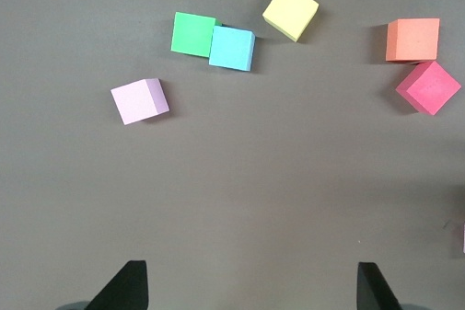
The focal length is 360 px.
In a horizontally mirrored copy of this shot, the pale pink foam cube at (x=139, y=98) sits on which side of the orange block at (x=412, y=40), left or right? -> Right.
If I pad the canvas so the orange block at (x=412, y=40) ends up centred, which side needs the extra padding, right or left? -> Right.
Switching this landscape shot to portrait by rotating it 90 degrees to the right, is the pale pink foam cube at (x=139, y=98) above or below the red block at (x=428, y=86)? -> Above.
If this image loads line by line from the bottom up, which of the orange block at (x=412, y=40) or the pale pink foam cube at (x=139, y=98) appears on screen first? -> The pale pink foam cube.
